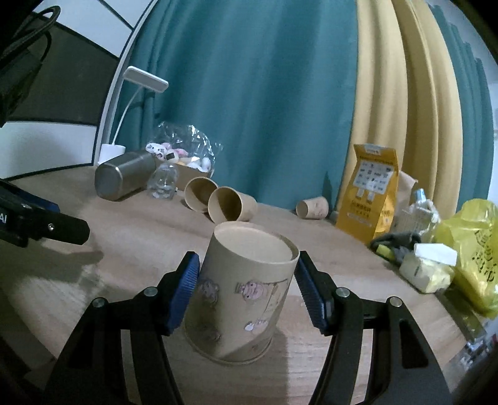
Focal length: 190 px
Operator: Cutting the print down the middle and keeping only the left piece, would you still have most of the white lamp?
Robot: yes
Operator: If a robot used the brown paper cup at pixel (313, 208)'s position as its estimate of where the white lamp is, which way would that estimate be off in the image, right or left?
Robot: right
